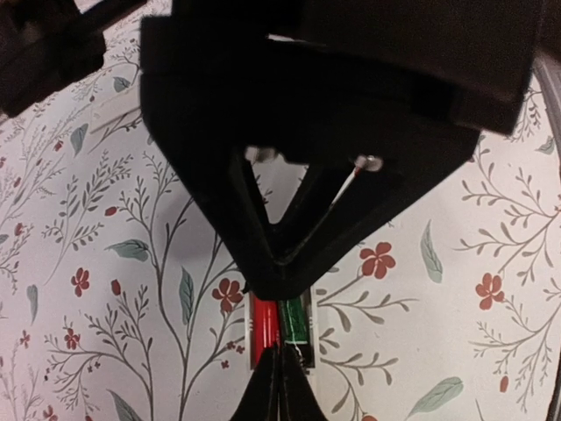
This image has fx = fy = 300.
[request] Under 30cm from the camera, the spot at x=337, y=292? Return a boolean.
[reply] true
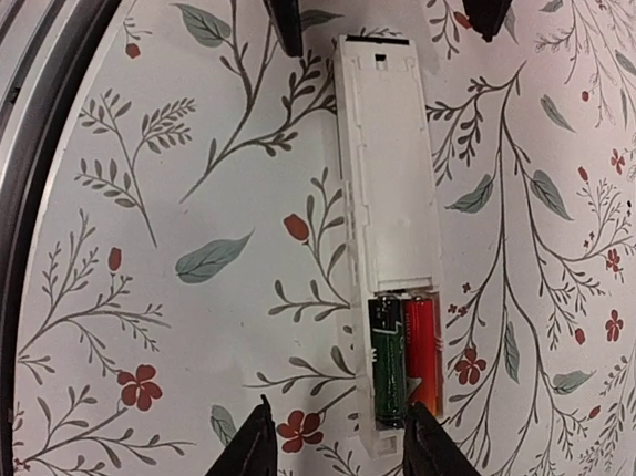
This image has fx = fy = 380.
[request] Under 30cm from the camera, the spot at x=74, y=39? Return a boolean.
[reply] true
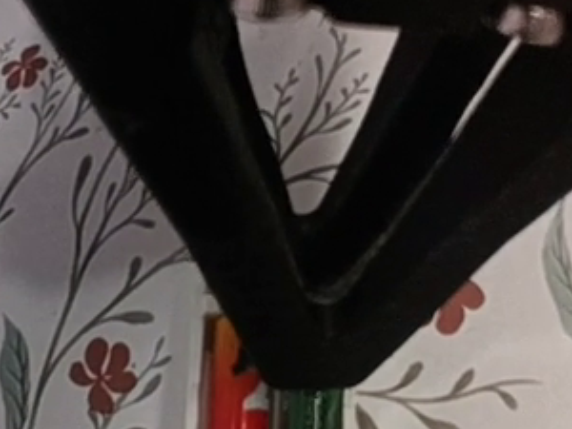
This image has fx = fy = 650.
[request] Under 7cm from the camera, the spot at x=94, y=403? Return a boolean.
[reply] false
